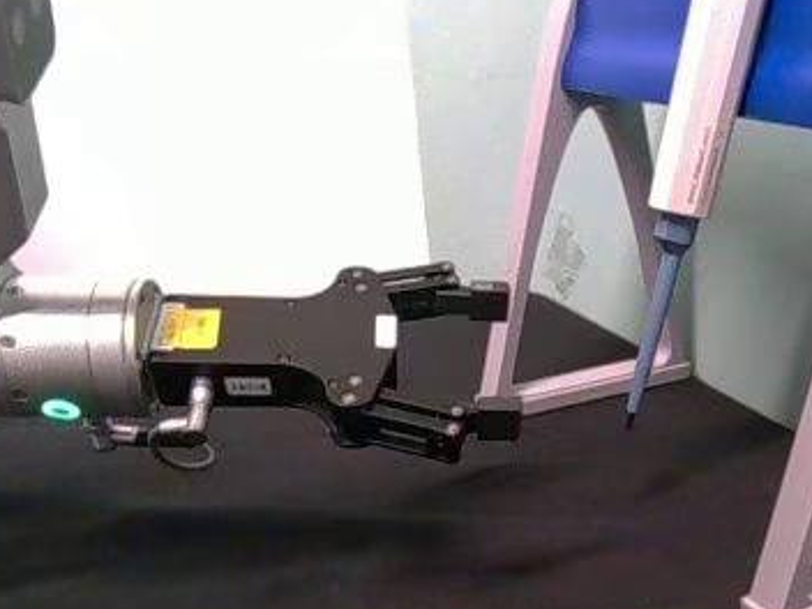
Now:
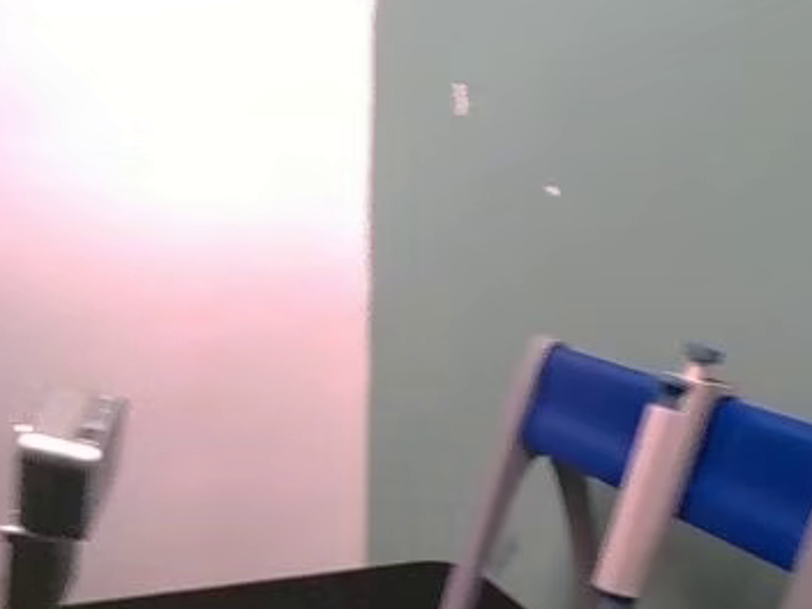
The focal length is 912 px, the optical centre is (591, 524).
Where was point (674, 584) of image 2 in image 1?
[751, 251]
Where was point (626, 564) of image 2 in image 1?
[684, 173]
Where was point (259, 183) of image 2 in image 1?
out of view
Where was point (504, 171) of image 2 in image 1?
out of view
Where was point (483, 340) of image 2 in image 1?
[524, 17]
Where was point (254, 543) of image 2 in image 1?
hidden
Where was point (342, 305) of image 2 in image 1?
[373, 17]
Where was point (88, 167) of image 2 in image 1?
out of view
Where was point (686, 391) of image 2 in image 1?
out of view
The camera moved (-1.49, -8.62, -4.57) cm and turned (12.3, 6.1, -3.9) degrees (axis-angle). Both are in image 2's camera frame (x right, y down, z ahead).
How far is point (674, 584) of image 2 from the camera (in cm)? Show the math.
In image 1: (751, 251)
Lens distortion: small
Without the rotation = (751, 251) rotated by (-12.3, -6.1, 3.9) degrees = (659, 464)
Shift in y = 464 - 584 = -120 px
Pixels from centre = 464 - 524 = -60 px
Depth = (focal length × move down - pixels from centre × move ahead) / shift = (912 × (-8.62) - (-60) × (-4.57)) / (-120) = (-7861.44 - 274.2) / (-120) = -8135.64 / (-120) = 67.8 cm
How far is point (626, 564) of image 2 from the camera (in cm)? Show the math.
In image 1: (684, 173)
Lens distortion: small
Without the rotation = (684, 173) rotated by (-12.3, -6.1, 3.9) degrees = (600, 388)
Shift in y = 388 - 564 = -176 px
Pixels from centre = 388 - 524 = -136 px
Depth = (focal length × move down - pixels from centre × move ahead) / shift = (912 × (-8.62) - (-136) × (-4.57)) / (-176) = (-7861.44 - 621.52) / (-176) = -8482.96 / (-176) = 48.2 cm
